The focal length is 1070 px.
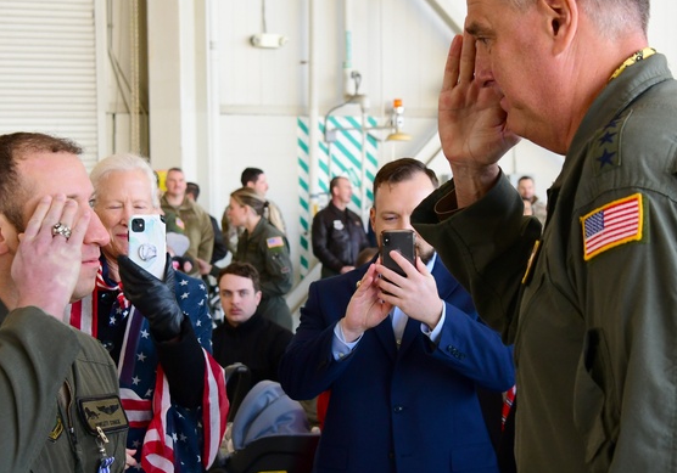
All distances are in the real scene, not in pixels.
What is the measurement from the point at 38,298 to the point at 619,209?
98 centimetres

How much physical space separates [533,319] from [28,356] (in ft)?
2.67

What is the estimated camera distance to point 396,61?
455 inches

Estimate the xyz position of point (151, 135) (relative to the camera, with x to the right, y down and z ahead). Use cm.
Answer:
(-183, -99, 1052)

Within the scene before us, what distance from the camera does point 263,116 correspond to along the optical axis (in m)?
11.2

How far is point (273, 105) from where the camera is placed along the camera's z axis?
1119 centimetres

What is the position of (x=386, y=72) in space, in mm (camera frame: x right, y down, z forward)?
(511, -1750, 11544)

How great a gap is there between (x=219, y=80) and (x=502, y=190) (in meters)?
9.31

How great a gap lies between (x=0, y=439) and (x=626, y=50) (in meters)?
1.12

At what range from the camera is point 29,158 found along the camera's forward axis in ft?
6.61

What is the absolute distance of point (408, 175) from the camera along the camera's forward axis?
3.10 metres

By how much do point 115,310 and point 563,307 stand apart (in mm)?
1597

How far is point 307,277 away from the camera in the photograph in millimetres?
11175

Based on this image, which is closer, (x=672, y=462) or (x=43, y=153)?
(x=672, y=462)

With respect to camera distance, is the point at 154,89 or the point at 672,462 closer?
the point at 672,462

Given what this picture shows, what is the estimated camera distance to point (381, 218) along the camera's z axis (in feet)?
10.1

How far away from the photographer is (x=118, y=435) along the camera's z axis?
206 cm

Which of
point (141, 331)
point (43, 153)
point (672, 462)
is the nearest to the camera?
point (672, 462)

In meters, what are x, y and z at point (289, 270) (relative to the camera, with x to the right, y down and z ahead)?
(-0.39, 0.27, 8.53)

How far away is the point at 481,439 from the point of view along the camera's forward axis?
2.89 meters

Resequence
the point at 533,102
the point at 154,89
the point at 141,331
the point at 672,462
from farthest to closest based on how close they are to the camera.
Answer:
the point at 154,89 → the point at 141,331 → the point at 533,102 → the point at 672,462

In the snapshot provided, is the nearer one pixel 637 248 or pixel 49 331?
pixel 637 248

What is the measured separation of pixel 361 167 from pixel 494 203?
31.1 ft
